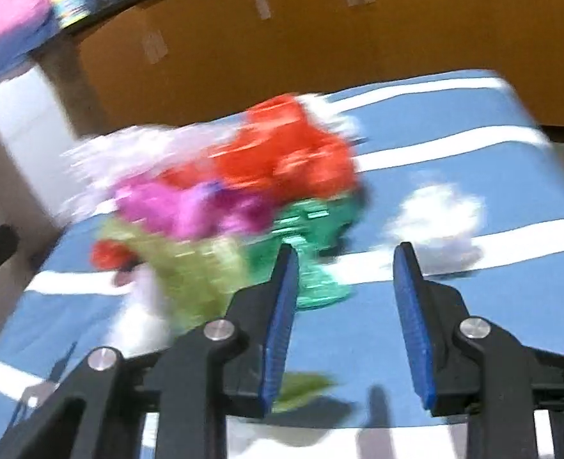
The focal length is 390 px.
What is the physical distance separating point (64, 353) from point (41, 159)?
5.560ft

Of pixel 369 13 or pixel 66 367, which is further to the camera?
pixel 369 13

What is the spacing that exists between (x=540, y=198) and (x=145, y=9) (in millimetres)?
1495

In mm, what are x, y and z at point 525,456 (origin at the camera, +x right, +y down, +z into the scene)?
(35, 38, 46)

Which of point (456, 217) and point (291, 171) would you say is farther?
point (291, 171)

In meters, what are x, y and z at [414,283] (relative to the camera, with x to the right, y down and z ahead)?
(0.033, 0.015, 0.096)

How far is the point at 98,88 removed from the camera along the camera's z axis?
125.3cm

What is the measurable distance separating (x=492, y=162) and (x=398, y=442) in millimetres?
238

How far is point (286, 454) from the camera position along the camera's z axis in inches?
7.42

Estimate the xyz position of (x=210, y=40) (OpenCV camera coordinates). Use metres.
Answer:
(-0.333, -0.792, 1.531)

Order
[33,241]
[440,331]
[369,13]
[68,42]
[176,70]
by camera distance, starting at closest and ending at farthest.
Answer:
[440,331] < [369,13] < [68,42] < [176,70] < [33,241]

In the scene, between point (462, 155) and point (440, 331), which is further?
point (462, 155)

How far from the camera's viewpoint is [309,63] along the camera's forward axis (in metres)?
1.324

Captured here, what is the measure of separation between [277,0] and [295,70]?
0.277 m

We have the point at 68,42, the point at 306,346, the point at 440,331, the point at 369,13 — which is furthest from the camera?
the point at 68,42

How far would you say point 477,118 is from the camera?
348 millimetres

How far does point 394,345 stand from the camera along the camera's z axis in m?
0.217

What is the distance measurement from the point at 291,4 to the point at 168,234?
1.191m

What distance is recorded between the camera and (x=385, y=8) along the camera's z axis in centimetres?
100.8

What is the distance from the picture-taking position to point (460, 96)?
15.39 inches

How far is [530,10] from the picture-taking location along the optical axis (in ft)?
2.468

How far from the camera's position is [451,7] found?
0.883m

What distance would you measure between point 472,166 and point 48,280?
46.6 cm
